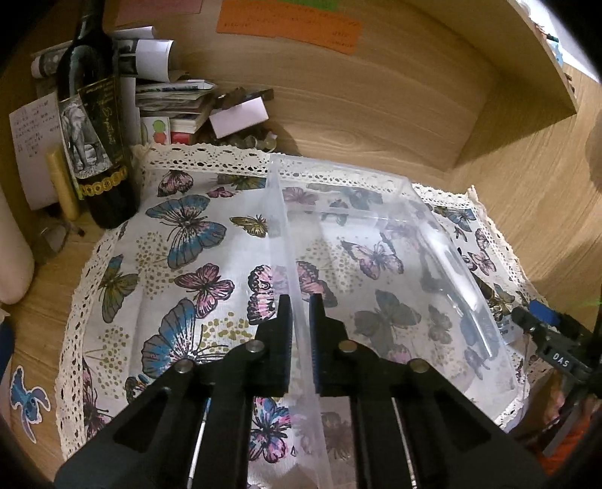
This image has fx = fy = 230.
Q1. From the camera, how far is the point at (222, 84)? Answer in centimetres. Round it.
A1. 27 cm.

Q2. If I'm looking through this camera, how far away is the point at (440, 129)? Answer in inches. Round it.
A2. Somewhere near 14 in.

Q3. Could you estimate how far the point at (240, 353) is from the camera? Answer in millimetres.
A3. Maybe 74 mm.

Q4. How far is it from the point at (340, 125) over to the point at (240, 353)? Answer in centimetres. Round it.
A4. I'd say 38 cm.

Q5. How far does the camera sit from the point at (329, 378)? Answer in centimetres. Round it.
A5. It's 7 cm away.

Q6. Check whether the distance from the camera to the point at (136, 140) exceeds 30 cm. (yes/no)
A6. no

